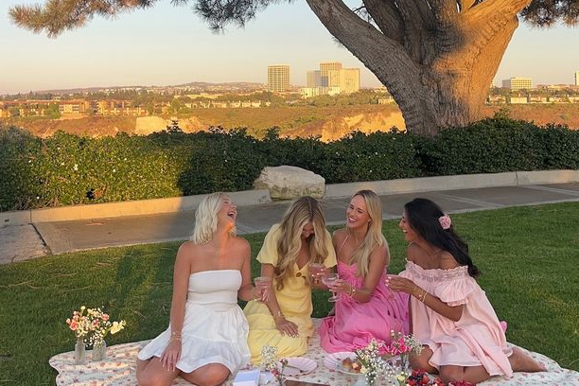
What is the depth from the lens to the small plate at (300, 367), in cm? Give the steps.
Edges: (284, 367), (317, 365)
Actual size parallel to the image plane ≈ 17.9 cm
Apparent size = √((317 - 284)² + (367 - 365)²) = 33 px
Focal length ≈ 740 px
Distance = focal length · actual size / apparent size = 740 · 17.9 / 33 = 401.4 cm
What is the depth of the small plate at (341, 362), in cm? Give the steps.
Edges: (322, 362), (358, 363)
Actual size parallel to the image plane ≈ 19.6 cm
Apparent size = √((358 - 322)² + (363 - 362)²) = 36 px
Distance = focal length · actual size / apparent size = 740 · 19.6 / 36 = 402.9 cm
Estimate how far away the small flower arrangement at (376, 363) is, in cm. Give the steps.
Edges: (373, 338), (382, 379)
Actual size parallel to the image plane ≈ 19.5 cm
Apparent size = √((382 - 373)² + (379 - 338)²) = 42 px
Distance = focal length · actual size / apparent size = 740 · 19.5 / 42 = 343.6 cm
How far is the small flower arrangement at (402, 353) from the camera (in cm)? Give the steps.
Edges: (410, 334), (386, 368)
Actual size parallel to the image plane ≈ 21.0 cm
Apparent size = √((410 - 386)² + (368 - 334)²) = 42 px
Distance = focal length · actual size / apparent size = 740 · 21.0 / 42 = 370.0 cm
